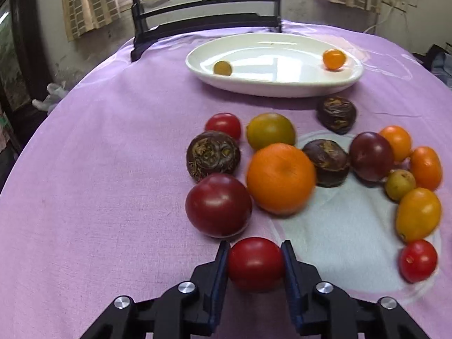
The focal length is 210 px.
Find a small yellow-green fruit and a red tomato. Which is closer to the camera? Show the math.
Small yellow-green fruit: at (222, 68), depth ~ 23.8 cm
Red tomato: at (254, 263), depth ~ 10.1 cm
Compare the depths: 10.1 < 23.8
Closer to the camera: red tomato
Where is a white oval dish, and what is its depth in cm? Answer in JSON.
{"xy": [275, 64], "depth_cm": 28.9}
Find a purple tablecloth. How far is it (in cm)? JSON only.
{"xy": [100, 192], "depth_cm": 15.8}
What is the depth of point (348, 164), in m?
0.15
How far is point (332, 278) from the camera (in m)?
0.12
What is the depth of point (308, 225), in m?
0.14
